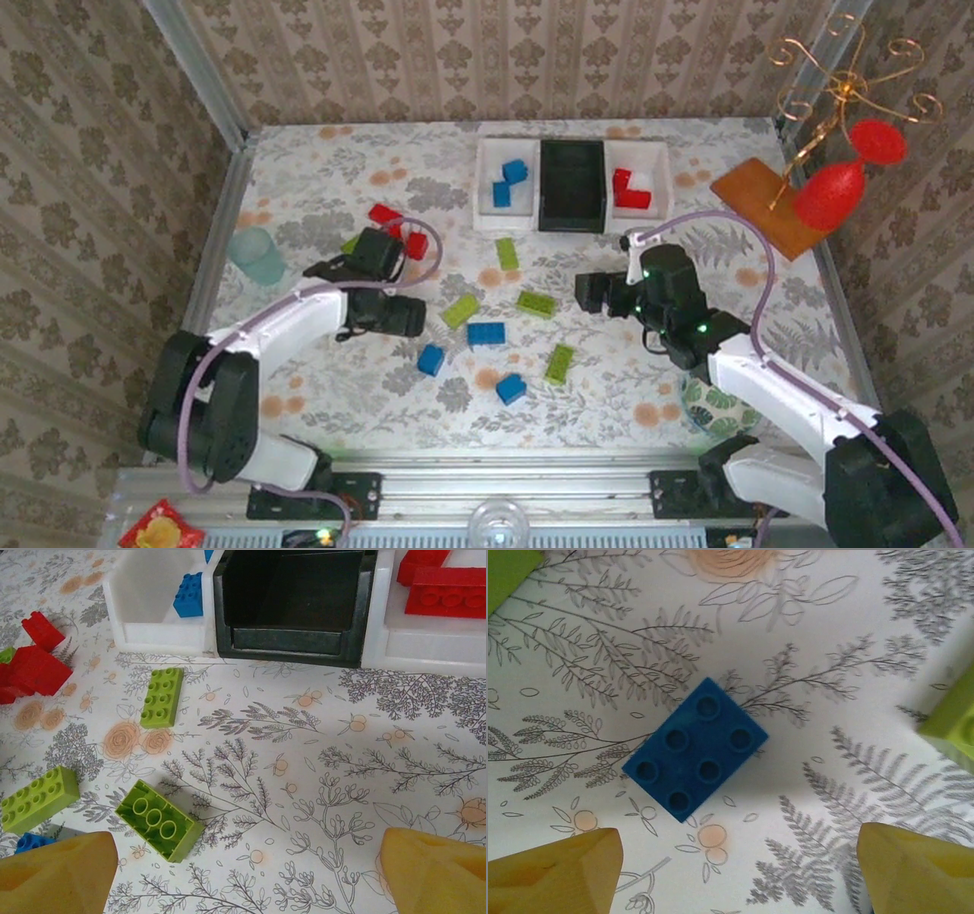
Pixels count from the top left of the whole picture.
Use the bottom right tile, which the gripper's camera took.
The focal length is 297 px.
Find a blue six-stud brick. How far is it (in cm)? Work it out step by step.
Position in the image: (694, 749)
Edge pixels: (651, 796), (738, 706)
Span in the image = √((738 - 651)² + (796 - 706)²) = 125 px
Actual span ≈ 4.6 cm
Depth = focal length × actual span / span in the image = 297 × 4.6 / 125 = 10.9 cm
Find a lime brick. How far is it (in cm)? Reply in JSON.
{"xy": [952, 720], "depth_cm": 11.1}
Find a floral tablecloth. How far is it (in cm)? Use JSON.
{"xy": [853, 663], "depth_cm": 12.3}
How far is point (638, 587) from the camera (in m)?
0.12
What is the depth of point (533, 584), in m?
0.12
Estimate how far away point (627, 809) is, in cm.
13.3
